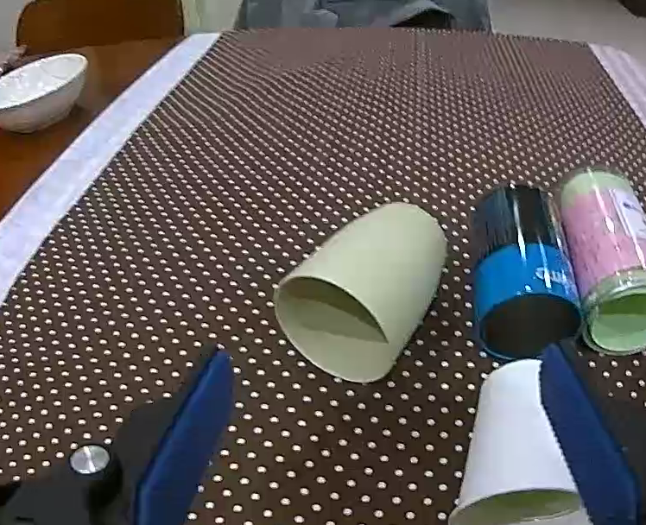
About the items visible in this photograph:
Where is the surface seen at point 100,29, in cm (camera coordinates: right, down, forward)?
(-48.1, -47.2, 97.3)

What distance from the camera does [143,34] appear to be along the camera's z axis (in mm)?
970

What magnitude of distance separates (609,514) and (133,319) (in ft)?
1.159

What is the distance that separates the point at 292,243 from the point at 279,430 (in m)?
0.167

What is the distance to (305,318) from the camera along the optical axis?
1.098 ft

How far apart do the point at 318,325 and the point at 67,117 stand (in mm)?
519

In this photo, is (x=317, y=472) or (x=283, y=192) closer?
(x=317, y=472)

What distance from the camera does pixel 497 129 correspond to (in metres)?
0.532

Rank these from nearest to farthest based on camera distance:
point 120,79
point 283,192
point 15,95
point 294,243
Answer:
point 294,243, point 283,192, point 15,95, point 120,79

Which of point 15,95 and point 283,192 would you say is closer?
point 283,192

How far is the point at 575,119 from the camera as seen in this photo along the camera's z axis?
0.542m

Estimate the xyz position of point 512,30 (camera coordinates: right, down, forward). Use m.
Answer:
(1.110, -1.373, 2.801)

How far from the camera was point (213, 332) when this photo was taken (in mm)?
360

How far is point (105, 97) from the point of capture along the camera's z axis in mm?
677

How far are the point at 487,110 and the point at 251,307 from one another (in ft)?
1.202

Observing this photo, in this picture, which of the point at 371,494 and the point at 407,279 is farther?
the point at 407,279

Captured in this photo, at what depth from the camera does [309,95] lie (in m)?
0.622

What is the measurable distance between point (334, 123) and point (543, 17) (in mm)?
3168

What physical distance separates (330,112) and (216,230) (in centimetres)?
22.5

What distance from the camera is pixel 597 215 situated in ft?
1.066

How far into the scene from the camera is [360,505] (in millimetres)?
262

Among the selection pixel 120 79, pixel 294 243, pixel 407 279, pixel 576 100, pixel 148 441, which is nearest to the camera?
pixel 148 441

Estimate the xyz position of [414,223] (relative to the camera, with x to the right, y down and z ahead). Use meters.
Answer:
(0.057, -0.025, 0.331)
